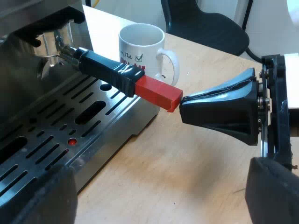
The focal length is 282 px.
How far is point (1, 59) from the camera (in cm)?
33.4
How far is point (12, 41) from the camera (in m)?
0.337
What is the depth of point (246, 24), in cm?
137.2
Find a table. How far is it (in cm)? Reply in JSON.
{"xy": [187, 172], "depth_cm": 40.1}
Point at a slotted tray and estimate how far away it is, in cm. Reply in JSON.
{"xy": [70, 140], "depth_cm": 36.2}
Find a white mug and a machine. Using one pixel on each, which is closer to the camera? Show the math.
White mug: at (143, 49), depth ≈ 46.6 cm
Machine: at (27, 93), depth ≈ 38.8 cm
Compare the depths: 38.8 < 46.6
Closer: machine
